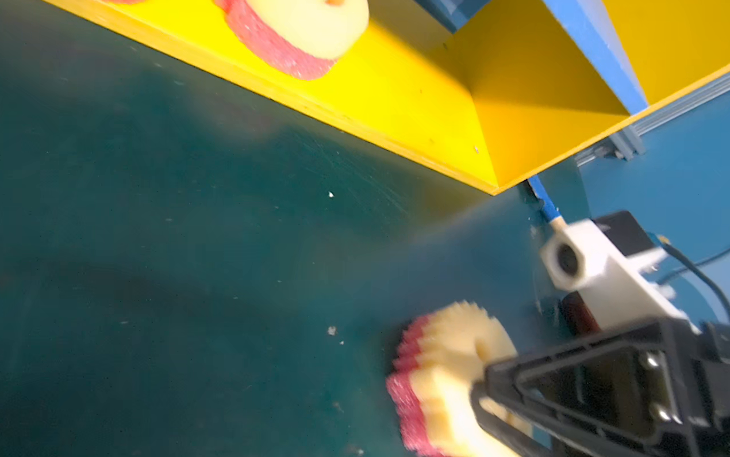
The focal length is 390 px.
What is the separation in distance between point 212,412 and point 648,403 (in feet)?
0.61

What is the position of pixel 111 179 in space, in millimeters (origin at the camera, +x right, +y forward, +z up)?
(-109, 158, 19)

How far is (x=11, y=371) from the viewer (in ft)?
0.36

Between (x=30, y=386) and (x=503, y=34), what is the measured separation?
48.2cm

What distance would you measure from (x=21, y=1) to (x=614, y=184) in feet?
2.79

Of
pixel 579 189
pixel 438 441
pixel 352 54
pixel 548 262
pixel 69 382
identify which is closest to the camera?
pixel 69 382

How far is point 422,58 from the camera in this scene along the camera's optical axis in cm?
41.4

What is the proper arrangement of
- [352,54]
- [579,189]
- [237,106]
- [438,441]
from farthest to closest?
1. [579,189]
2. [352,54]
3. [237,106]
4. [438,441]

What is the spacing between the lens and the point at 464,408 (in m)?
0.21

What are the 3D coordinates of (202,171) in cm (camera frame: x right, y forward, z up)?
(-8.3, 19.2, 2.6)

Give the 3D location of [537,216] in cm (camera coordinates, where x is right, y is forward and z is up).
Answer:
(21.6, 52.5, 0.9)

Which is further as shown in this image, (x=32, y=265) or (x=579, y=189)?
(x=579, y=189)

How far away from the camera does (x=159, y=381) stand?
0.460 ft

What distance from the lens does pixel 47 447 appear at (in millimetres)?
109

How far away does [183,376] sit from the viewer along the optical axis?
147mm

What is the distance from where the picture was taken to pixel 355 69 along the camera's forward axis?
31.3 centimetres

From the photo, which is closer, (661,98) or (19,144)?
(19,144)

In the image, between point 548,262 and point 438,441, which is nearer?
point 438,441

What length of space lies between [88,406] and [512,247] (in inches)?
15.89

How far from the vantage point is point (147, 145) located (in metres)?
0.18

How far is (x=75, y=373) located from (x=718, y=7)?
46.9 centimetres

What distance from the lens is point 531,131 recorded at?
419 mm

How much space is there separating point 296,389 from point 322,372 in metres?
0.02
